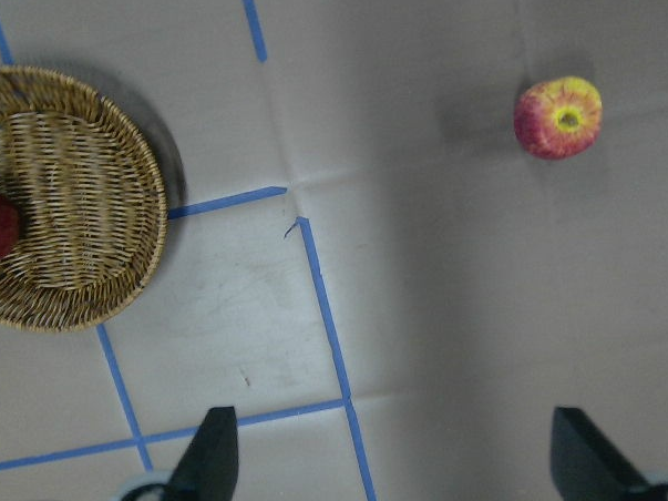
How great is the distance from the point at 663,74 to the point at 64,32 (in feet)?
1.76

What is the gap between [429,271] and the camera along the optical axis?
1.654 ft

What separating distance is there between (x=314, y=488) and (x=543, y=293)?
320mm

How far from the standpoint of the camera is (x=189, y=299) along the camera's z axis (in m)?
0.52

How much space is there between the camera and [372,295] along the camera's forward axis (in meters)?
0.51

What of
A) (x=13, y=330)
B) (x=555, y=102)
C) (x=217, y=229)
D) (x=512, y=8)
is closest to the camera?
(x=555, y=102)

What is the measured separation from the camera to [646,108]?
1.518ft

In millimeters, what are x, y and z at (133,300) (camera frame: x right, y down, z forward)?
(-202, 51, 526)

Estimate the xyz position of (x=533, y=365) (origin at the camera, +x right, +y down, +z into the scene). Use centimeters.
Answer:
(20.5, 11.8, 52.6)

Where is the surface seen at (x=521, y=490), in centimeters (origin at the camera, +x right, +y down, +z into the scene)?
(20.3, 26.0, 55.3)

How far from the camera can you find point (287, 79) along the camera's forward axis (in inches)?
18.51

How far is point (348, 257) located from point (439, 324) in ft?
0.37

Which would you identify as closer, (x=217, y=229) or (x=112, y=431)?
(x=217, y=229)

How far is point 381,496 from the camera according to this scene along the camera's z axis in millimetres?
562

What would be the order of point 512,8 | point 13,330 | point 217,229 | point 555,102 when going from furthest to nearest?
point 13,330 > point 217,229 > point 512,8 > point 555,102

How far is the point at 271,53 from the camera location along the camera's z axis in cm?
46.6

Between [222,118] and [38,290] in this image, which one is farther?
[38,290]

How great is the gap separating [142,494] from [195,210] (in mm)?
420

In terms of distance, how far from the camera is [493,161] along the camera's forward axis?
479 millimetres

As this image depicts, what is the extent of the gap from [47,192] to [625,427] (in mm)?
628

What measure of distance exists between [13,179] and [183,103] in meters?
0.18

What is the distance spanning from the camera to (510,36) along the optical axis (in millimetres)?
451

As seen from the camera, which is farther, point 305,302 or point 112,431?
point 112,431
